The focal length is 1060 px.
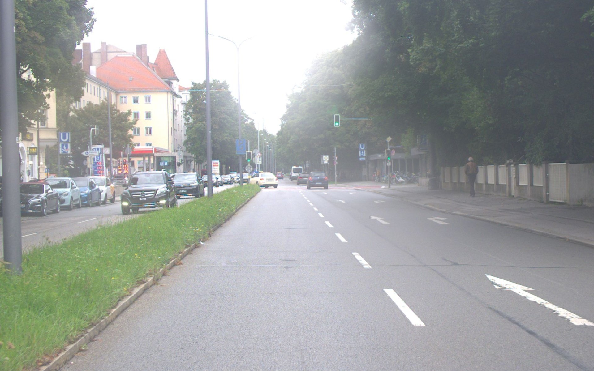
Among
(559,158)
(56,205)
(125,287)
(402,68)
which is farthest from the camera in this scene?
(402,68)

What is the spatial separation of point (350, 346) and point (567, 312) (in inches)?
130

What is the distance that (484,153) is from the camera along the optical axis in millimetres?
56321

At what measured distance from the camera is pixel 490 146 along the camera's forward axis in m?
53.8

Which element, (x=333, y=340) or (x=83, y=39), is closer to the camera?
(x=333, y=340)

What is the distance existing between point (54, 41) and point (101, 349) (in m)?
33.4

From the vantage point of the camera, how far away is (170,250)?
1614 centimetres

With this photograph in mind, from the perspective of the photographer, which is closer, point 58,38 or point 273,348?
point 273,348

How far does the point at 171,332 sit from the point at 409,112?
150 feet

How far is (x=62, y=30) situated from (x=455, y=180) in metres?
31.9

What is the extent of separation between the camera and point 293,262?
1760 cm

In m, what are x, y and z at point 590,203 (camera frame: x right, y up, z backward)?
(10.06, -0.75, -36.10)

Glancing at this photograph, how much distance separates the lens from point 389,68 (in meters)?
60.0

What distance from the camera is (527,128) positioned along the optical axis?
50494 millimetres

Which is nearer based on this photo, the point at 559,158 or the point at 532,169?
the point at 559,158

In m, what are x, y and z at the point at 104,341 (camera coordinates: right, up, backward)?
(-1.70, -1.41, -9.45)

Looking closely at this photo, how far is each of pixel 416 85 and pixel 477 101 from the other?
6.69 m

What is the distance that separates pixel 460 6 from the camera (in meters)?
35.2

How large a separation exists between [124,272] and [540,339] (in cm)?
509

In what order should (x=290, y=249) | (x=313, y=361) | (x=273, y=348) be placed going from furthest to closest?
(x=290, y=249) > (x=273, y=348) > (x=313, y=361)

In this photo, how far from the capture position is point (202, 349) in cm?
902

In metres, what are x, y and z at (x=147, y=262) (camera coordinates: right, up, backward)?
(-1.90, -1.03, -13.64)

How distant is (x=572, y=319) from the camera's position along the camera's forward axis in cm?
1106
